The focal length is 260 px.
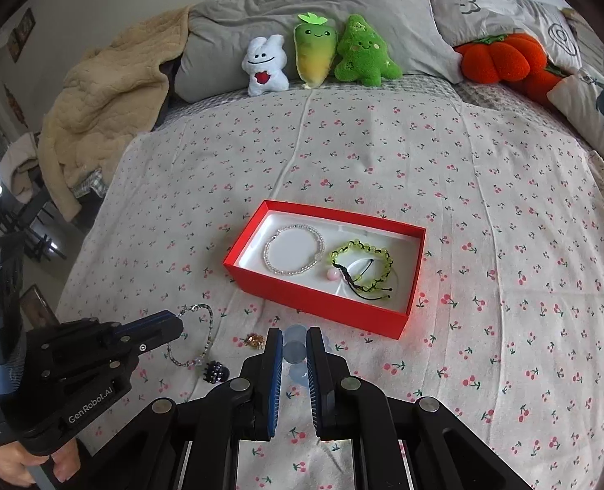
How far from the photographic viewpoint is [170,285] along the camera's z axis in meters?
0.299

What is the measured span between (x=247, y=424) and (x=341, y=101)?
49.2 centimetres

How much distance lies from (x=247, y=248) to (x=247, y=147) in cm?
26.0

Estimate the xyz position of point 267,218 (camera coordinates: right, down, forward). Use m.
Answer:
(-0.039, -0.031, 0.286)

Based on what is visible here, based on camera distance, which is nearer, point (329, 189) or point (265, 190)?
point (329, 189)

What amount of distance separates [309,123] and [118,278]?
425 millimetres

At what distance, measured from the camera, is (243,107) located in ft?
1.580

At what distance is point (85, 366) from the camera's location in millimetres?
89

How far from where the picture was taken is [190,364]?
233 millimetres

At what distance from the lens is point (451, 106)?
37.8 centimetres

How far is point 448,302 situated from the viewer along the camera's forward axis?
22.0cm

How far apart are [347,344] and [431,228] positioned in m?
0.166

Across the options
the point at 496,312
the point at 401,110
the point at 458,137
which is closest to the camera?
the point at 496,312

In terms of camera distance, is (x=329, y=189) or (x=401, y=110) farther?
(x=401, y=110)

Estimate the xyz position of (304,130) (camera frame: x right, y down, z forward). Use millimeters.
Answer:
(5, -202, 420)

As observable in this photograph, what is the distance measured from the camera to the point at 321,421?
0.060m

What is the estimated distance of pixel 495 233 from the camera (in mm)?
247

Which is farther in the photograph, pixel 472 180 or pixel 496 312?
pixel 472 180

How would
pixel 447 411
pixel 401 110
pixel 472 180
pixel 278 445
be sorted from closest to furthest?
1. pixel 447 411
2. pixel 278 445
3. pixel 472 180
4. pixel 401 110

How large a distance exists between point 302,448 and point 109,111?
1.113 meters

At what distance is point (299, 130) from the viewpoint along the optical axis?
0.423 meters

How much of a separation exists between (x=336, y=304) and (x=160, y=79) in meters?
0.889

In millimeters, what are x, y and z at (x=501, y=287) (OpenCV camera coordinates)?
(217, 39, 211)
